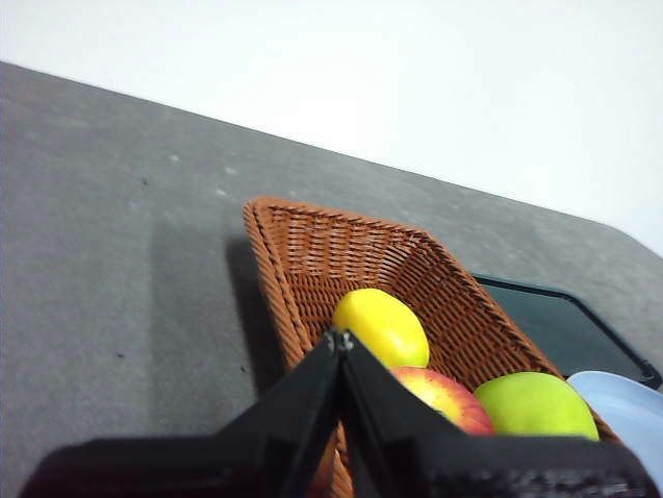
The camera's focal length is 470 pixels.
ok so the yellow lemon at column 381, row 324 and the green fruit at column 535, row 404, which one is further away from the camera in this shot
Tell me briefly.
The yellow lemon, it's more distant.
How much distance separates the camera from the red apple at column 443, row 398? Tell me briefly.
The red apple at column 443, row 398 sits about 22.9 centimeters away.
Give me the range from the camera to the spot at column 425, row 94. Tell me briefly.
Close to 81.0 centimeters.
depth of the spot at column 204, row 184
Tell me briefly.
It's 52.2 centimeters away.
